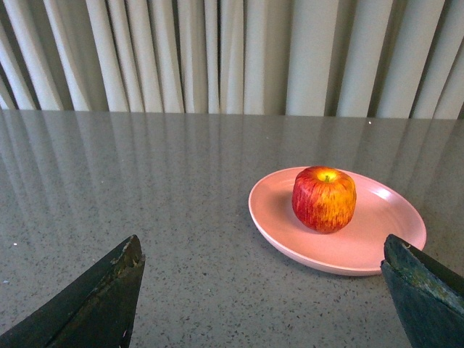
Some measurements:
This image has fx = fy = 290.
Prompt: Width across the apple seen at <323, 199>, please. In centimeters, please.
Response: approximately 6.7 cm

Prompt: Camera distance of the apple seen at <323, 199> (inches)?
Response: approximately 11.7 in

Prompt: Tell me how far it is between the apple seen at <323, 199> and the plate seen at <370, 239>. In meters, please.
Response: approximately 0.083 m

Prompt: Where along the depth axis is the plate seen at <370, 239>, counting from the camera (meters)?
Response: approximately 0.324 m

